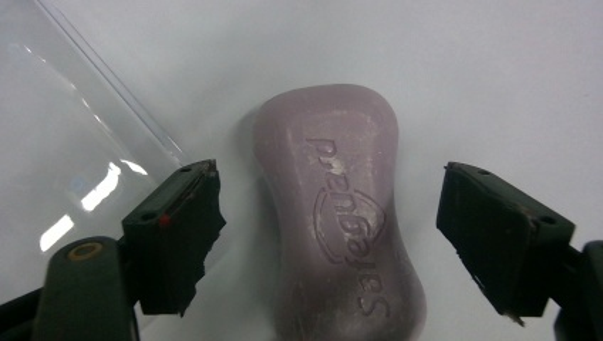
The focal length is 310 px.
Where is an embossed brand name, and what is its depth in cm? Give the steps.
Position in the image: (346, 209)
Opposite edges: (315, 230), (384, 224)
Span in pixels = √((384 − 315)² + (230 − 224)²) = 69 px
Real span ≈ 2.2 cm
Distance = focal length × real span ÷ span in pixels = 310 × 2.2 ÷ 69 = 9.9 cm
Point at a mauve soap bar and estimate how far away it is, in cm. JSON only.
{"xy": [350, 297], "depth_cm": 9.1}
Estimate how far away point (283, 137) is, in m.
0.10
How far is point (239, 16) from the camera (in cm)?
13.2
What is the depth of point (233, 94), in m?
0.13
